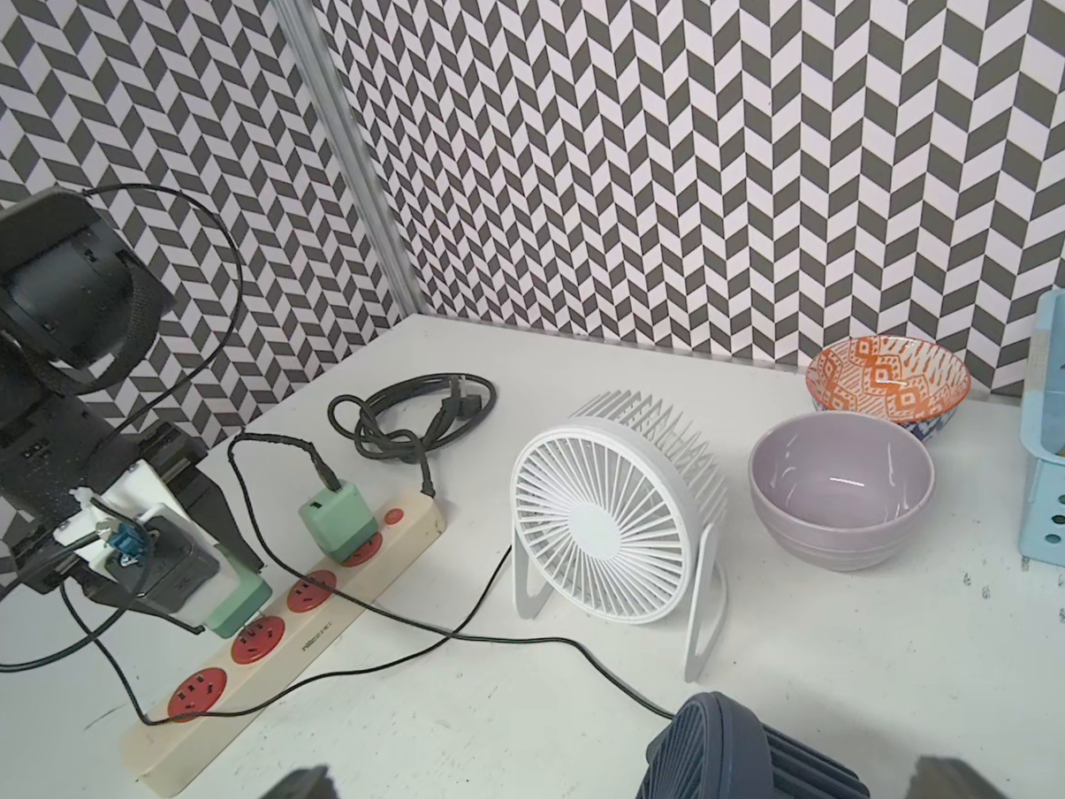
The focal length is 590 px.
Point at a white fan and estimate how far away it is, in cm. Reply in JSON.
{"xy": [616, 477], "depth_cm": 32.1}
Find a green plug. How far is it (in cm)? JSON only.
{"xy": [339, 518], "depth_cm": 44.8}
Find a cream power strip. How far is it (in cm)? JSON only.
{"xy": [304, 617], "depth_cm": 42.4}
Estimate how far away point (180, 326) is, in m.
0.685
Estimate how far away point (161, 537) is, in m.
0.296
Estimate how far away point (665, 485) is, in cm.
30.3
